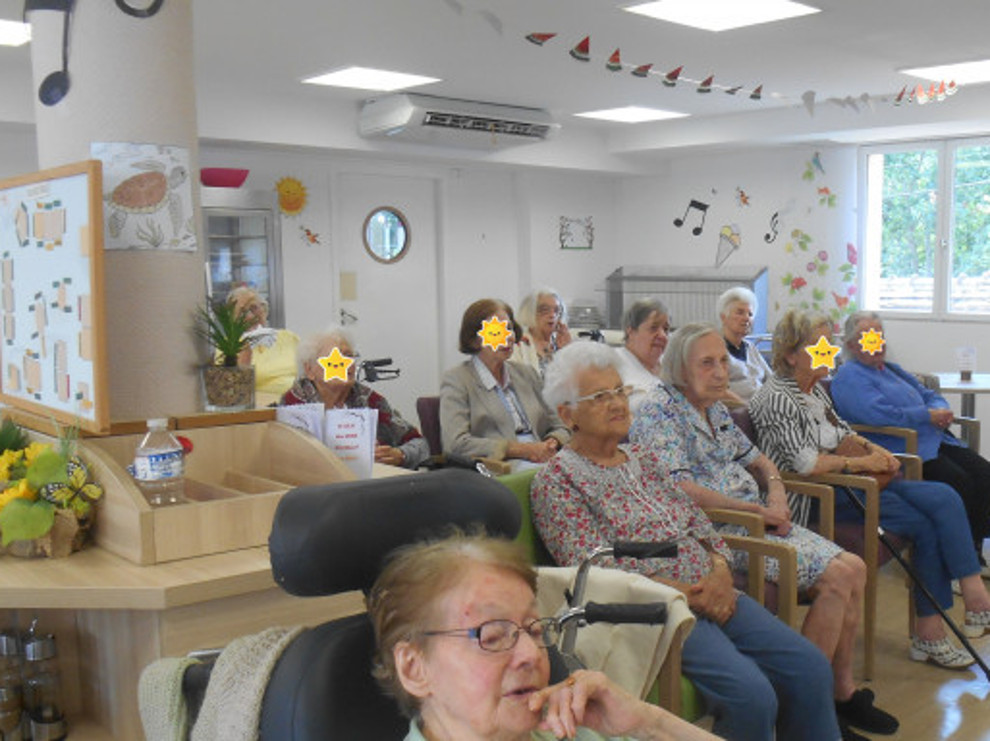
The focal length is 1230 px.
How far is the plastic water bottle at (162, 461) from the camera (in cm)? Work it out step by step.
Opposite edges: (160, 417), (157, 505)
True size ≈ 16.5 cm
Size in pixels = √((160 - 157)² + (505 - 417)²) = 88 px
Distance from the camera = focal length · true size / size in pixels = 1230 · 16.5 / 88 = 230.6 cm
